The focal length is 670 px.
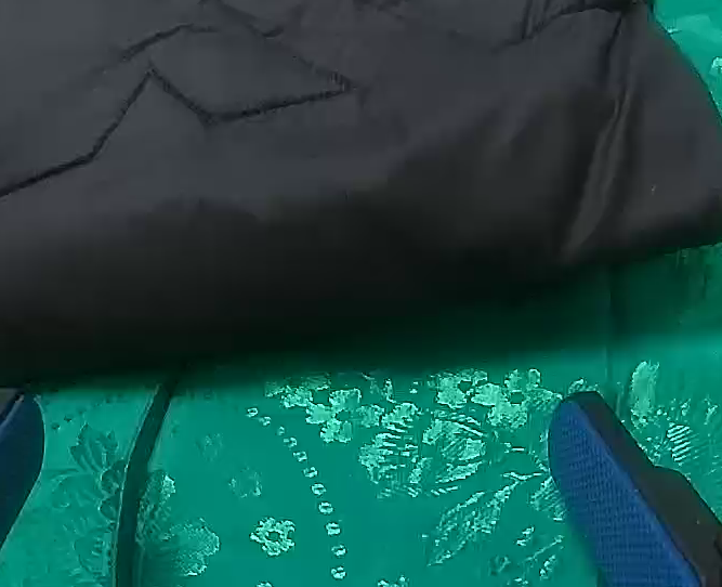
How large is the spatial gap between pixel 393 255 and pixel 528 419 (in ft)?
0.16

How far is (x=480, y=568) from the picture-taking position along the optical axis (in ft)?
0.43

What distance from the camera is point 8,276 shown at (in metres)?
0.16

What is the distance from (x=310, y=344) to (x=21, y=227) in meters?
0.08

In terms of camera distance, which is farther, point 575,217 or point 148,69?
point 148,69

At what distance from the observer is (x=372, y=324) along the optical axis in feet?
0.56

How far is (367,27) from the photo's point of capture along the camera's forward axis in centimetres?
16.8

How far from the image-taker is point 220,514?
0.15 m

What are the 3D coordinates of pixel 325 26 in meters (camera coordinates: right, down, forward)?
(-0.009, -0.071, 0.170)

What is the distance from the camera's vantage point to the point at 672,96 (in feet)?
0.47

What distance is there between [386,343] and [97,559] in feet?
0.30

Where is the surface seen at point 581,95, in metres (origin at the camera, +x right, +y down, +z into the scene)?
(0.053, -0.045, 0.148)

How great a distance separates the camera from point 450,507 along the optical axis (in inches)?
5.54

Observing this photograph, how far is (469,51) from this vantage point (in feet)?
0.52

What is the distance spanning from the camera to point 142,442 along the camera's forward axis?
170 mm

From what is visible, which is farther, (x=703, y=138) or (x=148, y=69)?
(x=148, y=69)

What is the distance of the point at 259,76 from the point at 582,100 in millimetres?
81

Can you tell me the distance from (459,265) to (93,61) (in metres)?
0.12

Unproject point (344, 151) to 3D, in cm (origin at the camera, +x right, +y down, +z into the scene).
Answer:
(-0.3, -3.1, 14.3)

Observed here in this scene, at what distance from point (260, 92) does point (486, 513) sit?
113 millimetres
